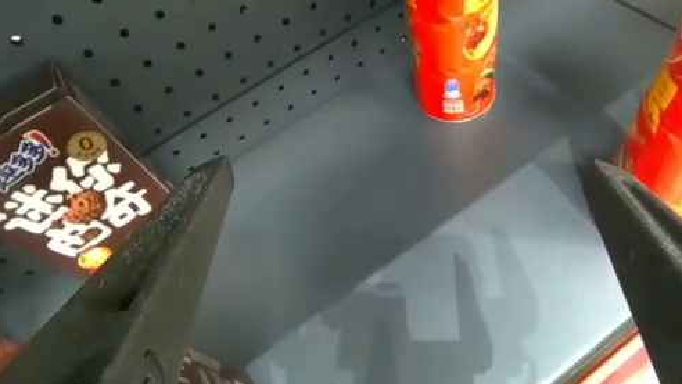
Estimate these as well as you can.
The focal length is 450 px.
[request] What's the range from the camera to the brown snack box seen at x=47, y=194?
[reply] Close to 287 mm.
[request] is the spot at pixel x=326, y=118 behind the spot at pixel x=376, y=228 depth-wise
[reply] yes
[request] Estimate how far from the lens the spot at pixel x=618, y=225 is.
[reply] Roughly 106 mm from the viewpoint.
[request] At what distance from the camera does the spot at pixel x=316, y=86 appear?
[reply] The spot at pixel x=316, y=86 sits about 403 mm away.
[request] From the camera, how far is the spot at pixel x=433, y=333?
[reply] Depth: 289 mm.
[request] What's the distance between the spot at pixel x=618, y=225 and the brown snack box seen at x=47, y=194?
[reply] ~305 mm
[request] How far is the spot at pixel x=211, y=7 from where the picture was taken?
[reply] Close to 314 mm.
